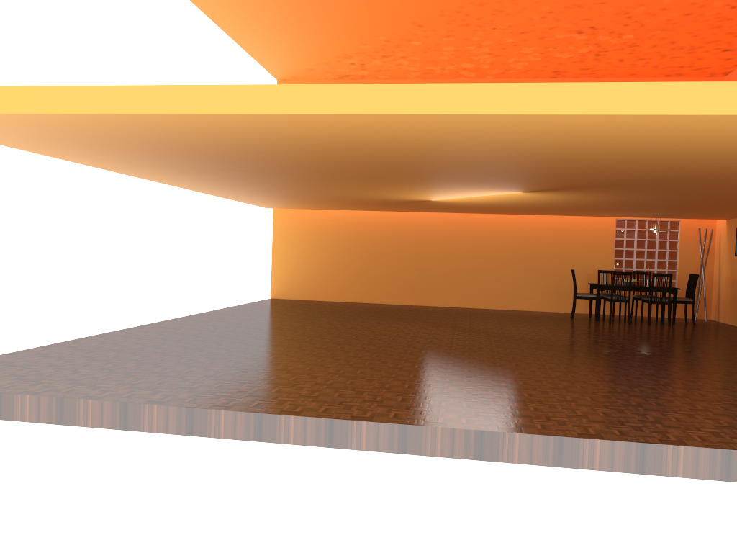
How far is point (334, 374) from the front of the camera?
4955 millimetres

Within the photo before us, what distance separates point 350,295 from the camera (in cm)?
1214

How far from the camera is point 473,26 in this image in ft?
29.5

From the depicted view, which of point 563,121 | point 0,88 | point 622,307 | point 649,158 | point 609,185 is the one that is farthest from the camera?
point 622,307

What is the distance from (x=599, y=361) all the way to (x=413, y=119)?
3.52 metres

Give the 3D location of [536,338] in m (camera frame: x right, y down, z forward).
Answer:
(2.02, 0.74, 7.67)

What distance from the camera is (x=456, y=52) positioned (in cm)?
1017

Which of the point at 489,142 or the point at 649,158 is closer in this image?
the point at 489,142

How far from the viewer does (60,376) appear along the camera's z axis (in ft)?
14.8

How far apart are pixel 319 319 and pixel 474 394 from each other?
15.5 ft

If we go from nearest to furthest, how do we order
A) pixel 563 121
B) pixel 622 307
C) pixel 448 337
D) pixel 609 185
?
pixel 563 121 → pixel 609 185 → pixel 448 337 → pixel 622 307

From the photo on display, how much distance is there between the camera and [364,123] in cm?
379

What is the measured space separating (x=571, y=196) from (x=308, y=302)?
556 centimetres

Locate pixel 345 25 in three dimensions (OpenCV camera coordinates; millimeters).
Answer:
(-325, -3596, 9149)

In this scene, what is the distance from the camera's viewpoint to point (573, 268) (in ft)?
37.7

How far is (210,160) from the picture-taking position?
221 inches

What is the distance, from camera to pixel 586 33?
29.9 ft

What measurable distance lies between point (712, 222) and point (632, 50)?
3462mm

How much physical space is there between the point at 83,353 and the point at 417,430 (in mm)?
3319

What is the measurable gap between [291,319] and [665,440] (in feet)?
19.6

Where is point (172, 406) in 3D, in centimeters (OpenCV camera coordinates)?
(-116, 77, 377)

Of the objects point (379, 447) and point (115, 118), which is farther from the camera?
point (115, 118)

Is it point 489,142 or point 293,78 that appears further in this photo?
point 293,78
